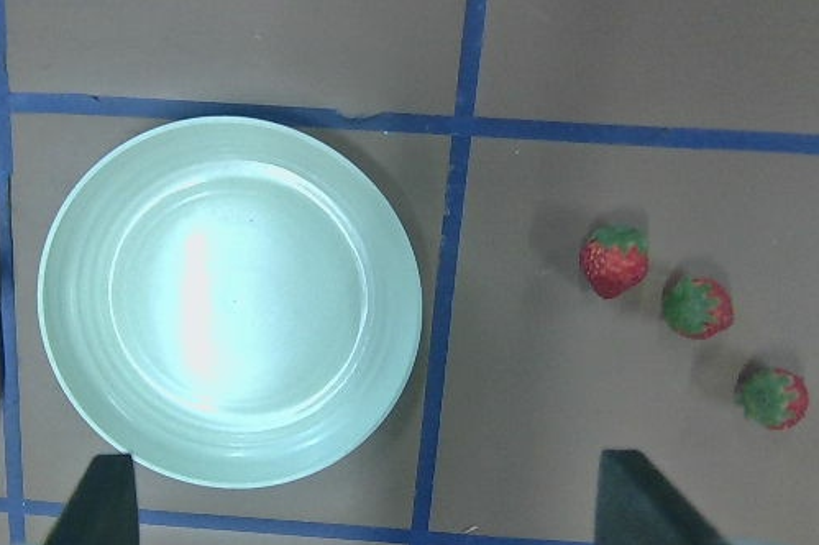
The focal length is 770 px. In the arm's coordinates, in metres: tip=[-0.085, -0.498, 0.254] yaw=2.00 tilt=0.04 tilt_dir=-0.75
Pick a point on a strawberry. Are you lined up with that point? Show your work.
Strawberry: at (613, 258)
Where the gripper would land: (360, 256)
Error right in the picture ≈ 0.123 m
Error up in the picture ≈ 0.001 m
Picture right, in the arm's axes = (cos(yaw), sin(yaw)) = (cos(2.00), sin(2.00)) = (-0.416, 0.909)
Picture up, in the arm's axes = (-sin(yaw), cos(yaw)) = (-0.909, -0.416)
Move = error right × picture right + error up × picture up = 0.123 × (-0.416, 0.909) + 0.001 × (-0.909, -0.416) = (-0.052, 0.111) m
Goal = tip + move = (-0.085, -0.498) + (-0.052, 0.111) = (-0.137, -0.387) m
Length of the move = √((-0.052)² + 0.111²) = 0.123 m
Lined up (within 0.02 m)? 0.123 ≥ 0.02, so no
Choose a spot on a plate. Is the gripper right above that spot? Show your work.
Plate: at (228, 286)
Where the gripper would land: (360, 256)
Error right in the picture ≈ -0.069 m
Error up in the picture ≈ -0.017 m
Picture right, in the arm's axes = (cos(yaw), sin(yaw)) = (cos(2.00), sin(2.00)) = (-0.416, 0.909)
Picture up, in the arm's axes = (-sin(yaw), cos(yaw)) = (-0.909, -0.416)
Move = error right × picture right + error up × picture up = -0.069 × (-0.416, 0.909) + (-0.017) × (-0.909, -0.416) = (0.044, -0.056) m
Goal = tip + move = (-0.085, -0.498) + (0.044, -0.056) = (-0.041, -0.554) m
Length of the move = √(0.044² + (-0.056)²) = 0.071 m
Lined up (within 0.02 m)? 0.071 ≥ 0.02, so no
